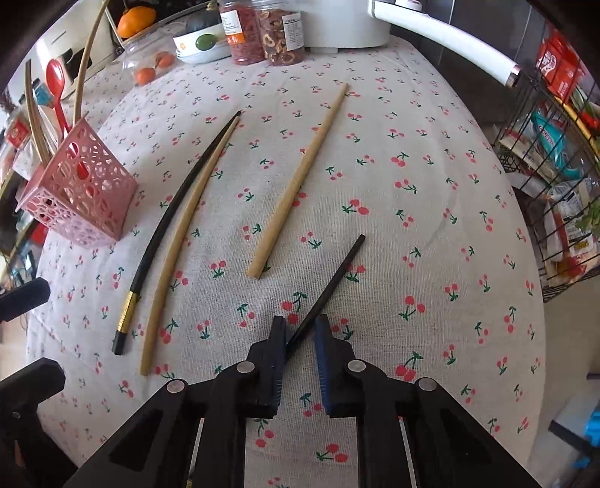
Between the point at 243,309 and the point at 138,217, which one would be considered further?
the point at 138,217

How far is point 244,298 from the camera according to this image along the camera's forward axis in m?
0.133

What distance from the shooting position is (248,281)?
136 mm

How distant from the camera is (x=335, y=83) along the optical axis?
20.4 cm

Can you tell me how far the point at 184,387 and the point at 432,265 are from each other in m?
0.146

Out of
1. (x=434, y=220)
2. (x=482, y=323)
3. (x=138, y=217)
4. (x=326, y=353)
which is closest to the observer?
(x=326, y=353)

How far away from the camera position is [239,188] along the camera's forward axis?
0.161m

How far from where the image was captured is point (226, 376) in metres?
0.072

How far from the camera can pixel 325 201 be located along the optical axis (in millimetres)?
151

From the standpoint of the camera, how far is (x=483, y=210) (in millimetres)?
138

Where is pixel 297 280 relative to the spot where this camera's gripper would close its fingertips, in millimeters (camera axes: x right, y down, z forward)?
(-3, -27, 5)

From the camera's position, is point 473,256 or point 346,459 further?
point 473,256

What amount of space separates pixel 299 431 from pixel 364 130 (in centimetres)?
22.8

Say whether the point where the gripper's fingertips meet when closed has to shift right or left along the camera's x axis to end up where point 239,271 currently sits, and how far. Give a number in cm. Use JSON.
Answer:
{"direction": "left", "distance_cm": 4.0}

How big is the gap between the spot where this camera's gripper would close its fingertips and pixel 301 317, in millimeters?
7

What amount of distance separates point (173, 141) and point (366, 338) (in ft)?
0.828

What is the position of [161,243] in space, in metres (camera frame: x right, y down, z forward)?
(-0.105, -0.015, 0.151)

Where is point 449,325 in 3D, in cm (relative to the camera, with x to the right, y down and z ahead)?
(8.9, 3.7, 11.5)

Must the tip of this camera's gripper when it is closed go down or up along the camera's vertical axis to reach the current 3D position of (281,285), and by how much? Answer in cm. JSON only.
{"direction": "up", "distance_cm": 2.4}

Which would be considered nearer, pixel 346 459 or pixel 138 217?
pixel 346 459

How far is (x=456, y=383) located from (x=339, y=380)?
8.7 centimetres

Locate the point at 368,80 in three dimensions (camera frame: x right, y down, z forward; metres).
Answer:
(0.080, -0.221, 0.205)

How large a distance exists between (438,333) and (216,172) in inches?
7.72

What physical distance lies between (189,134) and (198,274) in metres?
0.158

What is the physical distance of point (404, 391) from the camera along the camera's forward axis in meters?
0.068

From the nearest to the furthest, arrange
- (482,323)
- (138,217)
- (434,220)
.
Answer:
(482,323) → (434,220) → (138,217)

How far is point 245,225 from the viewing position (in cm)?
14.9
